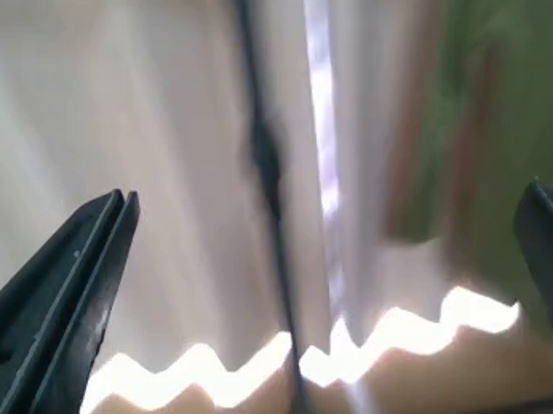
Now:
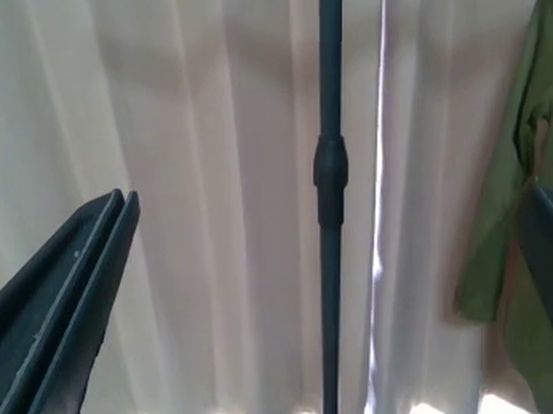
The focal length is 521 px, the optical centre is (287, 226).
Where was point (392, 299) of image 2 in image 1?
[350, 226]
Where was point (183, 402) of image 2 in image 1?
[152, 345]
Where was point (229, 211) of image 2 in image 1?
[160, 163]
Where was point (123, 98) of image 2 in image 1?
[3, 52]
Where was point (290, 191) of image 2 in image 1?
[225, 132]
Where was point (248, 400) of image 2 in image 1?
[217, 335]
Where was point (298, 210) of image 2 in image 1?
[237, 151]
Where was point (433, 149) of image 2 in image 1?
[381, 68]
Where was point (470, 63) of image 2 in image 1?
out of view
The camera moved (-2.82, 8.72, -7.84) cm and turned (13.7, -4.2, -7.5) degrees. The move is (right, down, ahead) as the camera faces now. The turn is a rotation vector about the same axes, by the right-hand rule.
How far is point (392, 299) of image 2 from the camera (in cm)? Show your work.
In image 1: (350, 226)
Lens distortion: small
Without the rotation = (350, 226) rotated by (-13.7, 4.2, 7.5) degrees = (383, 365)
Shift in y = 365 − 299 = 66 px
Pixels from centre = 365 − 226 = 139 px
Depth = (focal length × move down − pixels from centre × move ahead) / shift = (521 × 8.72 − 139 × (-7.84)) / 66 = (4543.12 − (-1089.76)) / 66 = 5632.88 / 66 = 85.3 cm
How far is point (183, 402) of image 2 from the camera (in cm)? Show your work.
In image 1: (152, 345)
Lens distortion: small
Without the rotation = (152, 345) rotated by (-13.7, 4.2, 7.5) degrees = (159, 464)
Shift in y = 464 − 402 = 62 px
Pixels from centre = 464 − 226 = 238 px
Depth = (focal length × move down − pixels from centre × move ahead) / shift = (521 × 8.72 − 238 × (-7.84)) / 62 = (4543.12 − (-1865.92)) / 62 = 6409.04 / 62 = 103.4 cm
